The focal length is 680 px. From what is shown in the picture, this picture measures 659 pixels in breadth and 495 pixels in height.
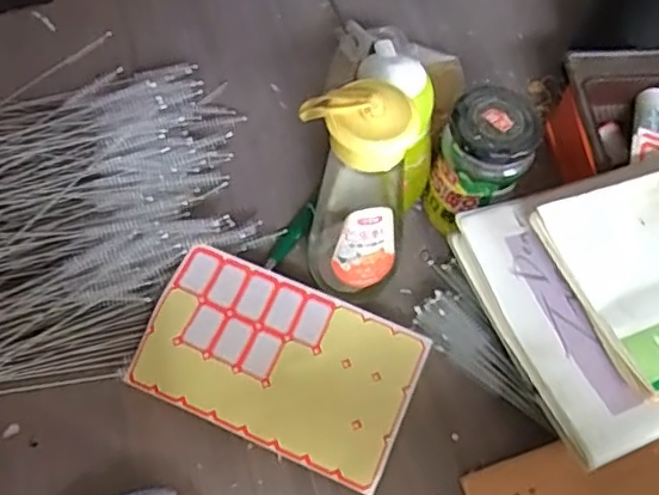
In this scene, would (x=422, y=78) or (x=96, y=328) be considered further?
(x=96, y=328)

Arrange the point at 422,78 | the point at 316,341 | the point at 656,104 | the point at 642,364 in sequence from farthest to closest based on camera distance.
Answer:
the point at 656,104 → the point at 316,341 → the point at 422,78 → the point at 642,364

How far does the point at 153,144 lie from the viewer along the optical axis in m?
0.53

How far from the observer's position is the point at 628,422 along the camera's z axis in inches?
16.16

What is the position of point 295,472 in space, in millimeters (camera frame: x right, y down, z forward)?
(-24, 156, 471)

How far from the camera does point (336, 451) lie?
0.48 meters

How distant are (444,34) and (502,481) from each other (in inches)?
17.10

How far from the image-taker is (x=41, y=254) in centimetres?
52.4

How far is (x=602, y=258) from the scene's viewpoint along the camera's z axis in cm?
44.7

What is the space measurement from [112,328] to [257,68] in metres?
0.29

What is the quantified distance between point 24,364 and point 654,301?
1.450 feet

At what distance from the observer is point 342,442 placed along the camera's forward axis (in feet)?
1.57

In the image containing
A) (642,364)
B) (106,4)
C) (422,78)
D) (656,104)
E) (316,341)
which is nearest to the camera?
(642,364)

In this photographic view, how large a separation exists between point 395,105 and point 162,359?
253 mm

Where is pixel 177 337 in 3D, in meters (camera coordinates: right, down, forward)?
(-0.112, 0.066, 0.499)

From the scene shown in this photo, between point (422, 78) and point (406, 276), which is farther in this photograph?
point (406, 276)

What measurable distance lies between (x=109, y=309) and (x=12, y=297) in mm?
73

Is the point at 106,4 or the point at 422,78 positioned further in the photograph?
the point at 106,4

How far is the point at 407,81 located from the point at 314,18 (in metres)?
0.26

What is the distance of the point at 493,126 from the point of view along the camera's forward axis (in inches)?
18.61

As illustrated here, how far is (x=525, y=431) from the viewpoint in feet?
1.56

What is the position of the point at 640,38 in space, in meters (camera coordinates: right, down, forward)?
(0.261, -0.175, 0.568)

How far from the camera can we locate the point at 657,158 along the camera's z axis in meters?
0.52
